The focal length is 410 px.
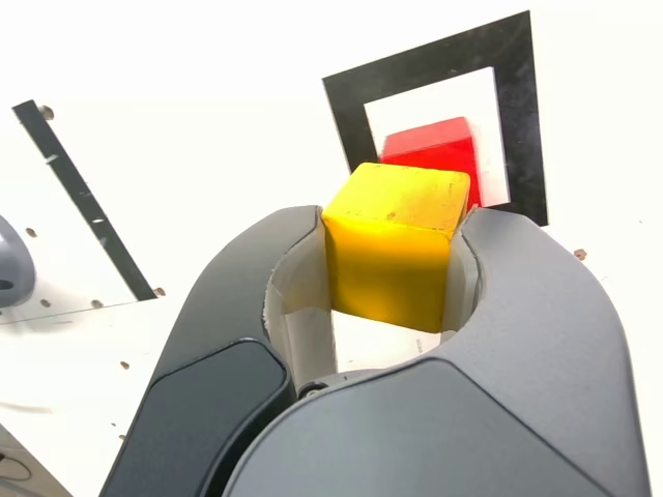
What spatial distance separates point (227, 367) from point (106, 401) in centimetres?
39.7

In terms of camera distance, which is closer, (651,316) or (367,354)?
(651,316)

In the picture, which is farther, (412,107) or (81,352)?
(81,352)

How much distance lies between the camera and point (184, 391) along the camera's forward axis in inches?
2.64

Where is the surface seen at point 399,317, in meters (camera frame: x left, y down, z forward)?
(-0.021, 0.020, 0.117)

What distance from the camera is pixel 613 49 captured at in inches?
6.85

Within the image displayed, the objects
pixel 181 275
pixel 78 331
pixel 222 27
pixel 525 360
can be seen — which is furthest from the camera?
pixel 78 331

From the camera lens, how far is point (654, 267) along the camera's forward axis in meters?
0.22

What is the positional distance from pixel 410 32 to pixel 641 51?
0.10 metres

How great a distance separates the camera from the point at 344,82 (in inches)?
7.94

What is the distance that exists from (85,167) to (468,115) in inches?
9.16

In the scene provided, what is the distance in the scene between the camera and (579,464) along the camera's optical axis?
0.05 metres

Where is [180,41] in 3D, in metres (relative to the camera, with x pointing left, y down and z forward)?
(0.076, -0.107, 0.207)

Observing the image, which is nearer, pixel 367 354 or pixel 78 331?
pixel 367 354

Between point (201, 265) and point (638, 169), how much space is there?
258 millimetres

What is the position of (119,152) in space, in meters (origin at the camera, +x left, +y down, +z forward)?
(0.128, -0.059, 0.247)

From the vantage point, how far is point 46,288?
323 mm

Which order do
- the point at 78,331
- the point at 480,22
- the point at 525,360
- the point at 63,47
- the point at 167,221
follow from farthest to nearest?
the point at 78,331
the point at 167,221
the point at 63,47
the point at 480,22
the point at 525,360

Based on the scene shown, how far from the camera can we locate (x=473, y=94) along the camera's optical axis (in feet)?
0.63

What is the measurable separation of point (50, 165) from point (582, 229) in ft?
1.06

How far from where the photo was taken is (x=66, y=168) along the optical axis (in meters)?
0.26

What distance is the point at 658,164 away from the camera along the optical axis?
0.19 m

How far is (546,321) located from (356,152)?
16.5 cm
